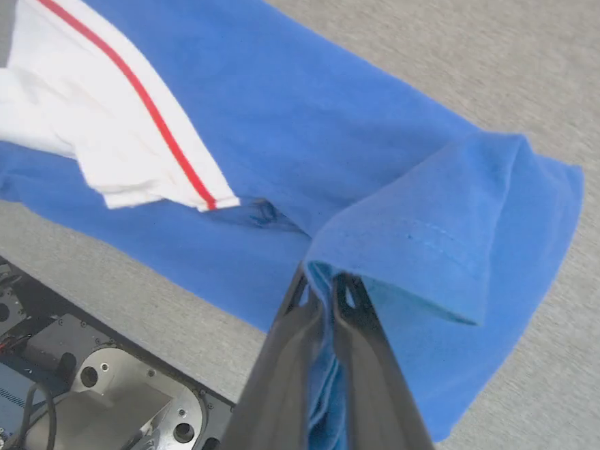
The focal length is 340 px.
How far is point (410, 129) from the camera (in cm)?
16.7
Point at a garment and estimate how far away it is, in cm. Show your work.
Position in the image: (318, 204)
Edges: (201, 296), (333, 46)
Span in the image = sqrt((333 - 201)^2 + (296 - 46)^2) = 283 px
Real span: about 15.5 cm
Distance from the camera = focal length * real span / span in the image = 340 * 15.5 / 283 = 18.6 cm
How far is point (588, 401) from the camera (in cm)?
17.1
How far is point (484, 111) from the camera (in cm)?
16.6
